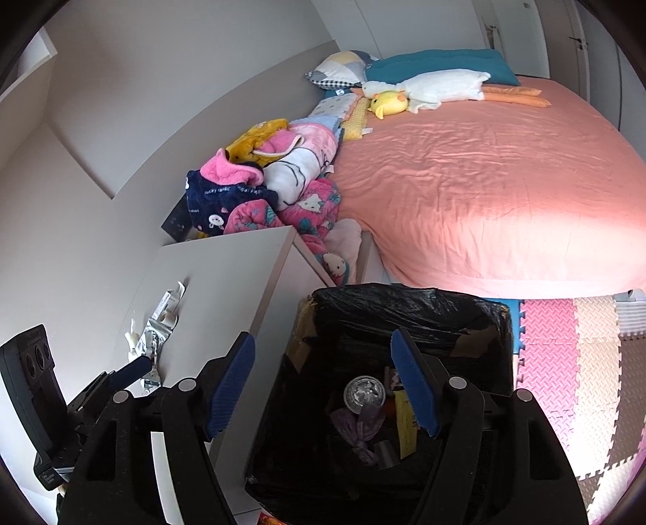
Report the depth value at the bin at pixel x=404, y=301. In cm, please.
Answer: 35.5 cm or so.
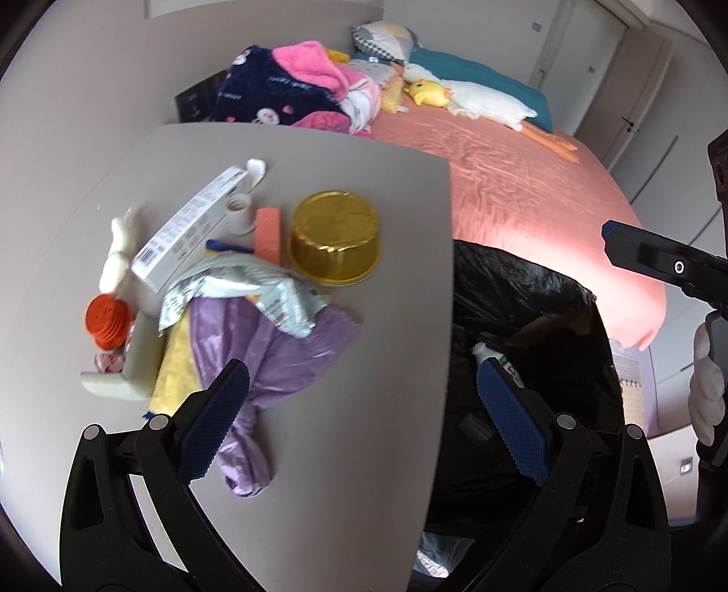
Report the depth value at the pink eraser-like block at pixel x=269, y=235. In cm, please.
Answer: 21.3 cm or so.
